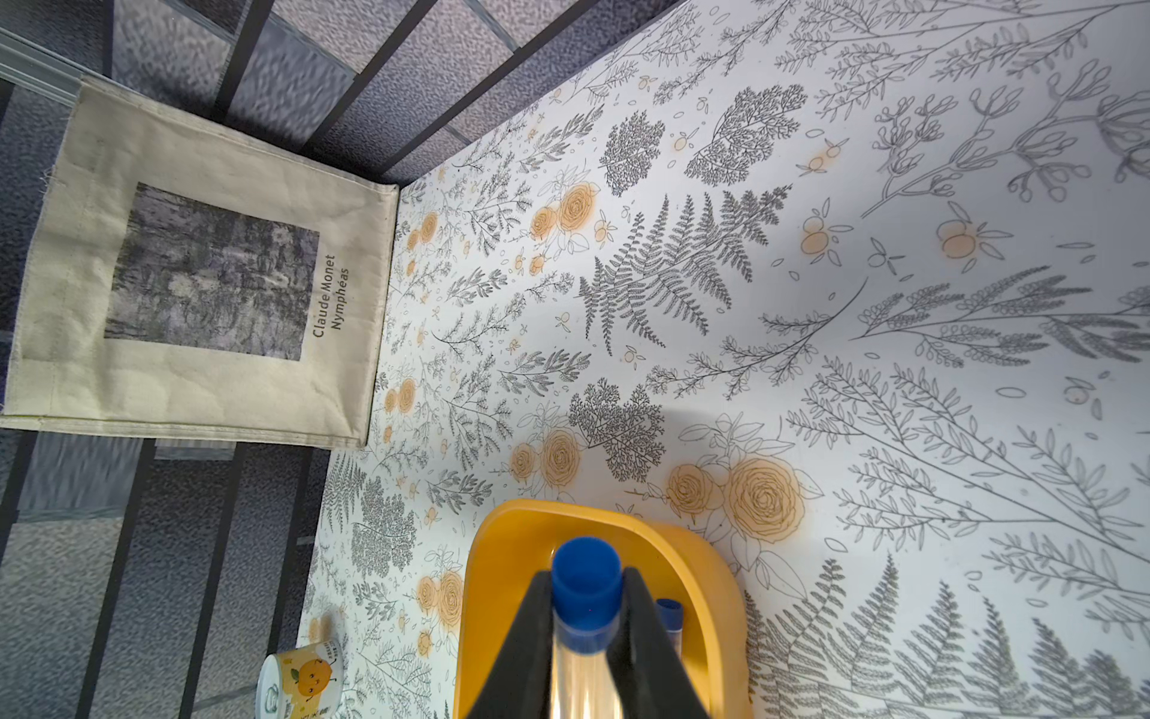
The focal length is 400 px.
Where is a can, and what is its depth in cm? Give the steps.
Location: (301, 675)
Edge pixels: (259, 680), (343, 680)
Size in pixels = 343 - 259 = 84 px
Actual size: about 8.9 cm
Distance = focal length * actual size / size in pixels = 400 * 8.9 / 84 = 42.4 cm
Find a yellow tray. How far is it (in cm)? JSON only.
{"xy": [524, 530], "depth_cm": 25.9}
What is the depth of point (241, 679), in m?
0.569
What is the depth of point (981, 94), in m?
0.182
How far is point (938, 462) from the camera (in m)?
0.170
